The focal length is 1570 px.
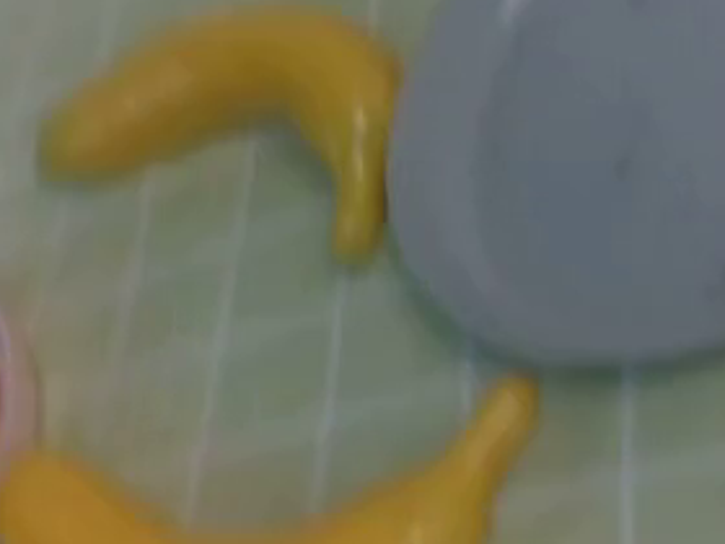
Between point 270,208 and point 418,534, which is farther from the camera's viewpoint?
point 270,208

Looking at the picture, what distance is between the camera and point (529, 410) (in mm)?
407

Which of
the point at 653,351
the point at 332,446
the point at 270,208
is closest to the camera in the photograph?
the point at 653,351

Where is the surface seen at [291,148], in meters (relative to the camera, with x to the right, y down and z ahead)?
(-0.025, -0.043, 0.555)

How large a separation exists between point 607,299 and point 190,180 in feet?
0.730

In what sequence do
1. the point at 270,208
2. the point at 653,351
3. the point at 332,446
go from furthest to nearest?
the point at 270,208 → the point at 332,446 → the point at 653,351

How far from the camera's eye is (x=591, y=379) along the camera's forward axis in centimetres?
40.6

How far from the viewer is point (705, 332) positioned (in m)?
0.383

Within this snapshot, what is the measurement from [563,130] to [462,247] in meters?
0.049

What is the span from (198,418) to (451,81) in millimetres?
136

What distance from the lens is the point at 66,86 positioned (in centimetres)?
70.4

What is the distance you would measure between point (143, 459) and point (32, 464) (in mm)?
35

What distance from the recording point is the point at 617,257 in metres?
0.423

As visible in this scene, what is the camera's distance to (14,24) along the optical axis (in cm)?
78.1

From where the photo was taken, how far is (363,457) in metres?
0.448

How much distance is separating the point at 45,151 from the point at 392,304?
0.218 m

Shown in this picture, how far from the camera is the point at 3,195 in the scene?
68.7cm

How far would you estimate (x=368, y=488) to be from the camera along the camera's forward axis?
440 mm

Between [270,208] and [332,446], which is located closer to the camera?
[332,446]

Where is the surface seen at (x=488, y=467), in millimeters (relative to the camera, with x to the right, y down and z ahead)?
(32, 50, 399)

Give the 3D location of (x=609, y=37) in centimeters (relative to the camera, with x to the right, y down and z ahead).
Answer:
(7.6, -7.2, 47.6)

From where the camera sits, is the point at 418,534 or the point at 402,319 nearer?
the point at 418,534

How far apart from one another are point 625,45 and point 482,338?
10.8 cm
